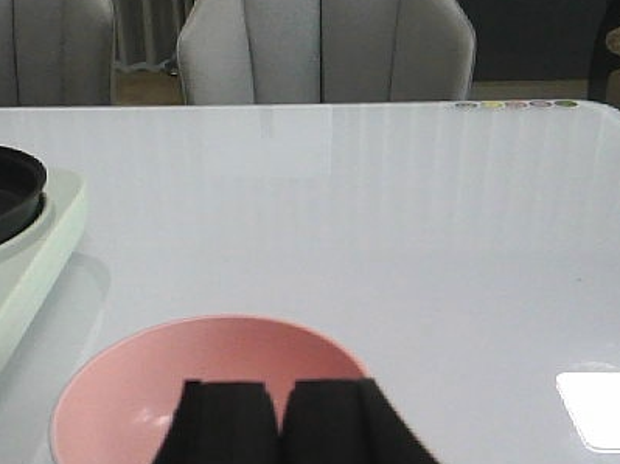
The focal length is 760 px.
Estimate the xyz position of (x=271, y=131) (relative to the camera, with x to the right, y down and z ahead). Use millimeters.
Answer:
(-42, -109, 827)

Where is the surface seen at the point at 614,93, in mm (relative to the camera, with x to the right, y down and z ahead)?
(650, -296, 1692)

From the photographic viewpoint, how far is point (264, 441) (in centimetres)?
9.8

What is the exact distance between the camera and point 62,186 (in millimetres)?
524

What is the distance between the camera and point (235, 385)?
11.2 cm

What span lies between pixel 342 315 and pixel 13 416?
0.674ft

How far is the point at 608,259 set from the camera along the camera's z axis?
0.56 metres

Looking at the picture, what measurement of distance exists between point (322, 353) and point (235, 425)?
26.1 centimetres

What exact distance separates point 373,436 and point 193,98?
1181 mm

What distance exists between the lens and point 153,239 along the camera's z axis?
587 millimetres

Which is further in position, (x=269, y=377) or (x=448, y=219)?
(x=448, y=219)

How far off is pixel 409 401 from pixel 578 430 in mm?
84

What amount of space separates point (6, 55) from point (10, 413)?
4.458 feet

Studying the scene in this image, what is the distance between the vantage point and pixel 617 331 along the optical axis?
48.0 cm

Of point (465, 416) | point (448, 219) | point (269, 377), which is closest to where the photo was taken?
point (269, 377)

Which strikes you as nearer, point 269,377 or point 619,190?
point 269,377

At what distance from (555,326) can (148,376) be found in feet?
0.85

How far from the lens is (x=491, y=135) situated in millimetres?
816

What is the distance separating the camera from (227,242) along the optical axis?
0.58 metres

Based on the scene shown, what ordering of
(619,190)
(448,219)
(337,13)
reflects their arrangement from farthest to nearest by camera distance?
(337,13) > (619,190) > (448,219)

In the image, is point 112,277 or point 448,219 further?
point 448,219

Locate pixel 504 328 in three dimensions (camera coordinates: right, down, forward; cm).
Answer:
(11.9, 5.9, 48.0)

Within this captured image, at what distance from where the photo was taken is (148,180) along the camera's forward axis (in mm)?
696
